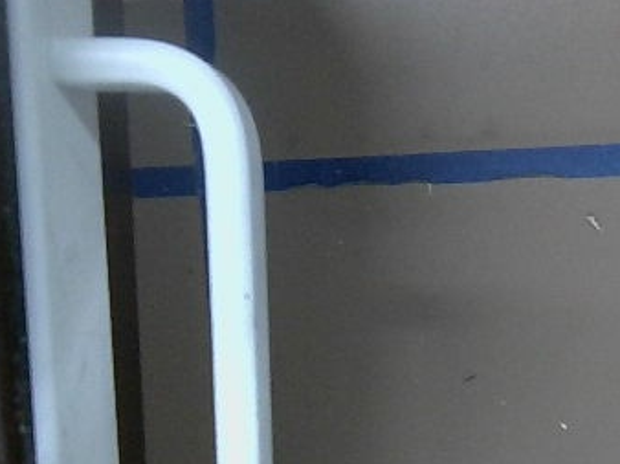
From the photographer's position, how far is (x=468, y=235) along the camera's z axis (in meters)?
0.268

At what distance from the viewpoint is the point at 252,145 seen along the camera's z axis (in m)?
0.140

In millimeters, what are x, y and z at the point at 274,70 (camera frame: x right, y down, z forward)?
(-11, -51, 282)

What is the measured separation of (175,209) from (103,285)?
0.146 meters

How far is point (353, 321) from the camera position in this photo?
10.98 inches

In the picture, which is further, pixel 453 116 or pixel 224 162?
pixel 453 116

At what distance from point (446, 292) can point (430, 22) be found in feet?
0.277

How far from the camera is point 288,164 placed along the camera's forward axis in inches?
11.12

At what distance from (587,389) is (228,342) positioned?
6.26 inches

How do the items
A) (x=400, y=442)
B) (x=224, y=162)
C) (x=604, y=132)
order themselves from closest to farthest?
(x=224, y=162) → (x=604, y=132) → (x=400, y=442)

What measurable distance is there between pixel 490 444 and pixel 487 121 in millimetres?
104

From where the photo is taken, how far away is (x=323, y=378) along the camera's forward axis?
28.2 cm

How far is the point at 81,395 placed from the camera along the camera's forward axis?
142 millimetres

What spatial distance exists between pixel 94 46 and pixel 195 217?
6.01 inches

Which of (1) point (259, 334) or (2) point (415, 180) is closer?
(1) point (259, 334)

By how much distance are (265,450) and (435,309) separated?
0.136 meters

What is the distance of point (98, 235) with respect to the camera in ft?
0.483

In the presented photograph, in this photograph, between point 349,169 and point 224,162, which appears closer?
point 224,162

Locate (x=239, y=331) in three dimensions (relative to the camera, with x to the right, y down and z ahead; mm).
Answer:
(-11, 16, 140)

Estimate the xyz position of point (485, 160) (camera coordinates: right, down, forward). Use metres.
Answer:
(0.055, -0.023, 0.265)

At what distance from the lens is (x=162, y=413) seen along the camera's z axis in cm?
29.8

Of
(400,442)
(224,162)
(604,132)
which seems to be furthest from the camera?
(400,442)

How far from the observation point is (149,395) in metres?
0.299
